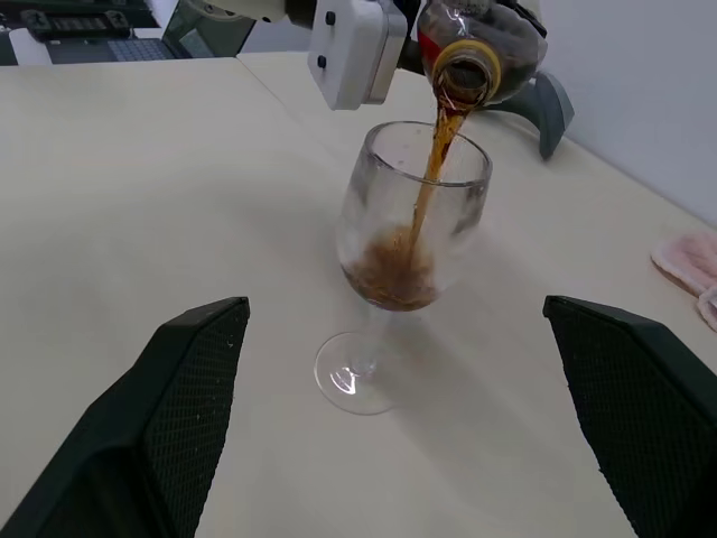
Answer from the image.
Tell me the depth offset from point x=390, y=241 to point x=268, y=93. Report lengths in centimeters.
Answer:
39.1 centimeters.
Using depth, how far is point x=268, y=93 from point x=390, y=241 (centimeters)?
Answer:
46.9 centimeters.
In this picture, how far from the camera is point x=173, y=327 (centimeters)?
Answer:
7.6 centimeters.
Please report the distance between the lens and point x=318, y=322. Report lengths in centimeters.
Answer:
33.1 centimeters.
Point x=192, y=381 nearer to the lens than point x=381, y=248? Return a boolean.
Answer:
True
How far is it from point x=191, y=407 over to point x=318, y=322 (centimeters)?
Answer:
26.2 centimeters.
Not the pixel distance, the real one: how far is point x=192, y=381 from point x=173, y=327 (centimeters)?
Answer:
1.1 centimeters.
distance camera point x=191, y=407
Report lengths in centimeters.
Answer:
6.9 centimeters.
